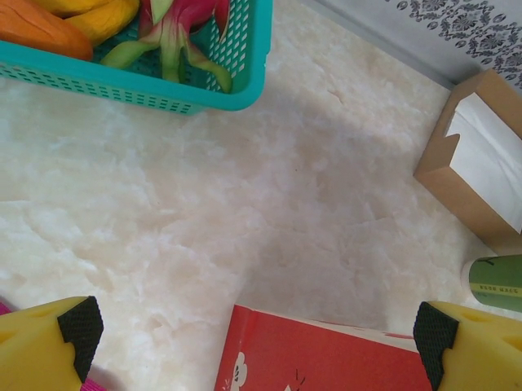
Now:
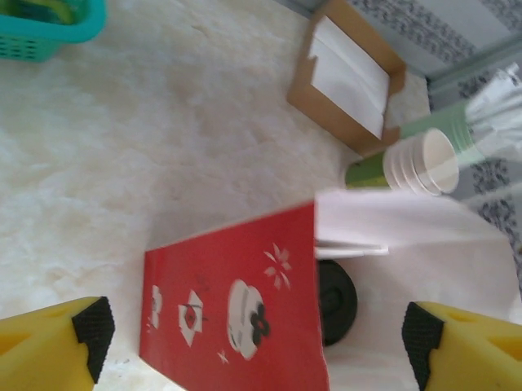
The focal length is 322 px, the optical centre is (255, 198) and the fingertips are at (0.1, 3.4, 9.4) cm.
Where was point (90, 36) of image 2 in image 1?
[244, 106]
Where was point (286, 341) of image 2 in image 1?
out of view
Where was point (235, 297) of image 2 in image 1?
out of view
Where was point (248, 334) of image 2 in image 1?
out of view
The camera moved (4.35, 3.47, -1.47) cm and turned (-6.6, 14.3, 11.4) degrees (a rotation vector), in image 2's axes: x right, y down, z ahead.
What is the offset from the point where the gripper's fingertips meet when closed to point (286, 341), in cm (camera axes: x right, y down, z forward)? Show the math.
Same point in image 1: out of view, so can't triangulate
Estimated depth ≈ 14.0 cm
Right of the camera = (x − centre x) × depth ÷ focal length = (286 − 255) × 14.0 ÷ 322 = 1.3 cm
Down from the camera = (y − centre y) × depth ÷ focal length = (341 − 198) × 14.0 ÷ 322 = 6.2 cm
Offset = (right, down, depth) − fingertips = (1.3, 6.2, 14.0) − (0.1, 3.4, 9.4) = (1.2, 2.8, 4.6) cm
Between the fingers? no
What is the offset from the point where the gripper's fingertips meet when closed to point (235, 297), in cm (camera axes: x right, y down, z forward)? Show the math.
Same point in image 1: out of view, so can't triangulate
Estimated depth ≈ 18.1 cm
Right of the camera = (x − centre x) × depth ÷ focal length = (235 − 255) × 18.1 ÷ 322 = -1.1 cm
Down from the camera = (y − centre y) × depth ÷ focal length = (297 − 198) × 18.1 ÷ 322 = 5.6 cm
Offset = (right, down, depth) − fingertips = (-1.1, 5.6, 18.1) − (0.1, 3.4, 9.4) = (-1.2, 2.2, 8.7) cm
Between the fingers? no
